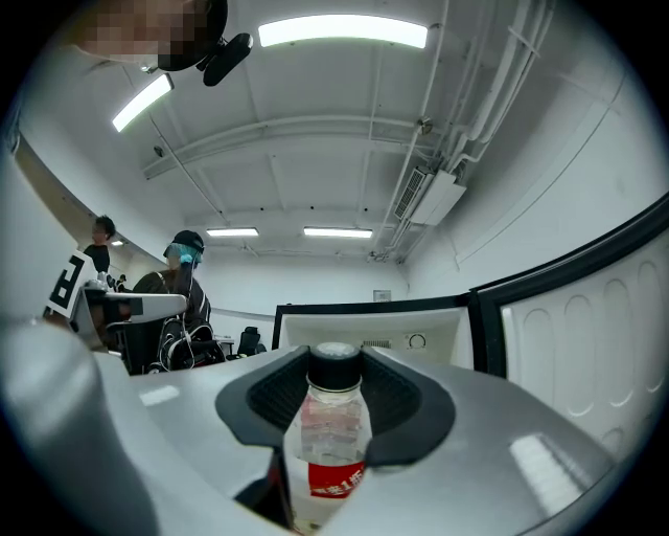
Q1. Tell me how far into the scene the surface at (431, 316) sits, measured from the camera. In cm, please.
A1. around 24.5 cm

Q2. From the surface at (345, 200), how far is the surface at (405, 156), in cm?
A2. around 129.6 cm

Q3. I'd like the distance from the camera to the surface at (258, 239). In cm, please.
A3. around 391.1 cm

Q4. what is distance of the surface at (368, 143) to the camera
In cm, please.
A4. around 176.3 cm

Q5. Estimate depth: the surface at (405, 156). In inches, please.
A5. around 79.0 in

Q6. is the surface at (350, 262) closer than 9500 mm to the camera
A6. yes

